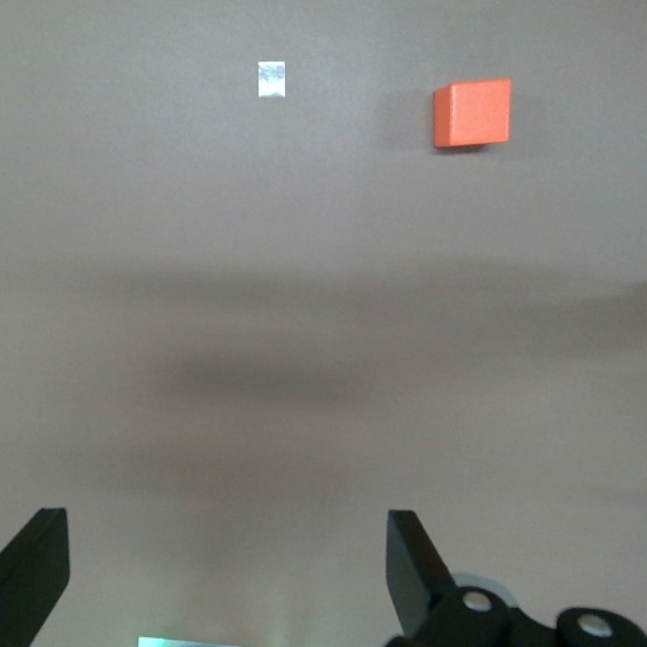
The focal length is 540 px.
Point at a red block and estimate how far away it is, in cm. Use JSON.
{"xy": [471, 108], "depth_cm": 44.6}
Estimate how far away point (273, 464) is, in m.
0.593
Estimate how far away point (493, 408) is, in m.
0.569
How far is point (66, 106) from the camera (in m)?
0.496
